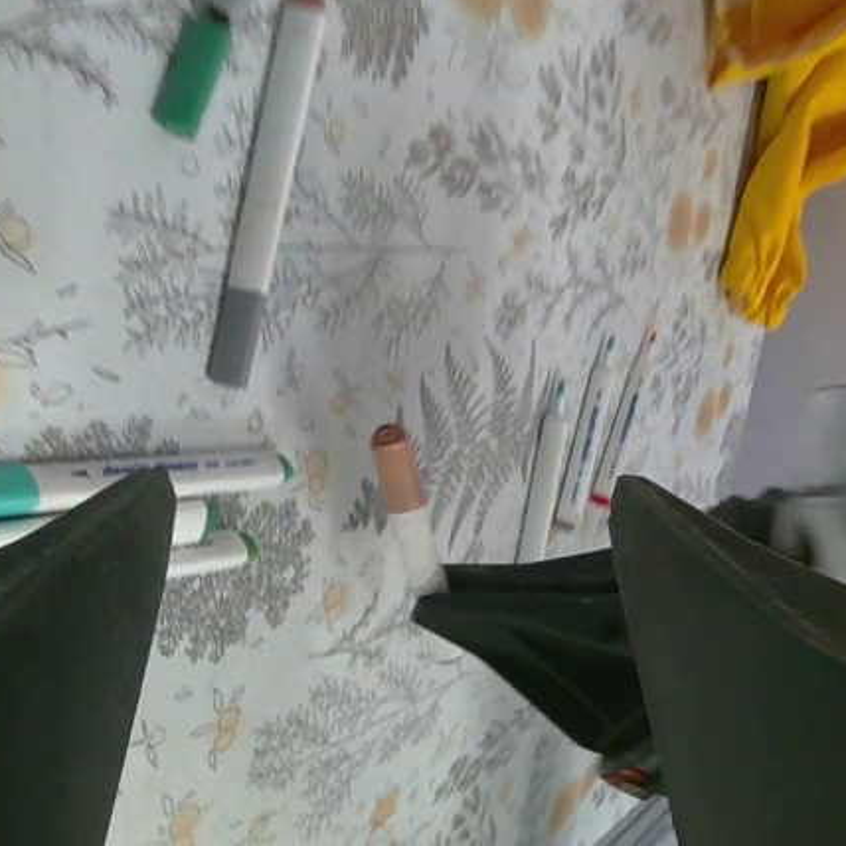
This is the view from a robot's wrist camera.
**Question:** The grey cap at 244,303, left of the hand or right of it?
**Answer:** left

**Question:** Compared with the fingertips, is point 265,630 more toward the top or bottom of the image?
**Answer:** bottom

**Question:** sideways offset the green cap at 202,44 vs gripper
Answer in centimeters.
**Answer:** left by 5.4 cm

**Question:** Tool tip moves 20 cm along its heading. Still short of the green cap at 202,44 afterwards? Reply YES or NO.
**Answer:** NO

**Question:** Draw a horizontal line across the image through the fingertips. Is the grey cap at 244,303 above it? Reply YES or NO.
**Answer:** YES

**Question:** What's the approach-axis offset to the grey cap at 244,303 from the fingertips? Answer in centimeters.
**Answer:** 10.7 cm

